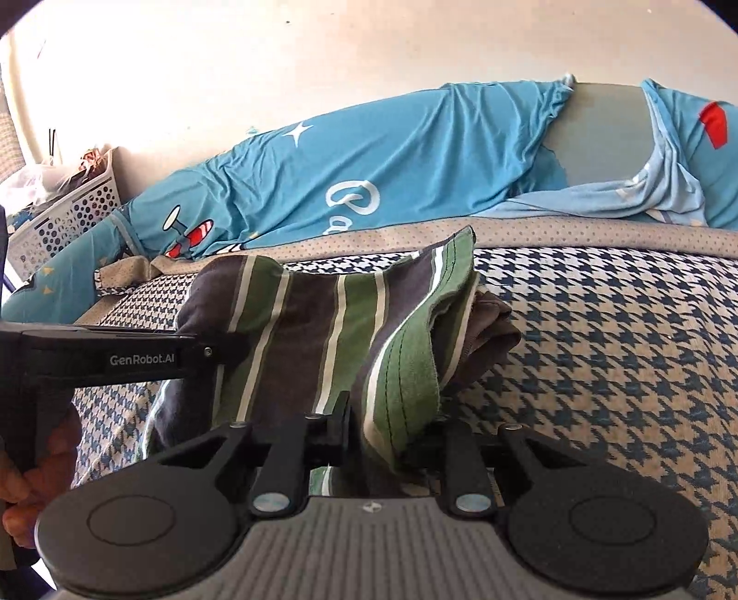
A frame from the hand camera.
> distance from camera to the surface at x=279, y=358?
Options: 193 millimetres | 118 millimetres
193 millimetres
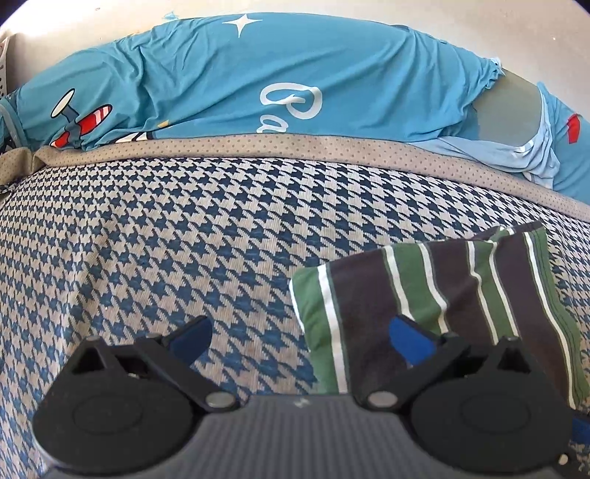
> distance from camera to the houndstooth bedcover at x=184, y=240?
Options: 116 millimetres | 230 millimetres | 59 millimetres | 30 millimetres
230 millimetres
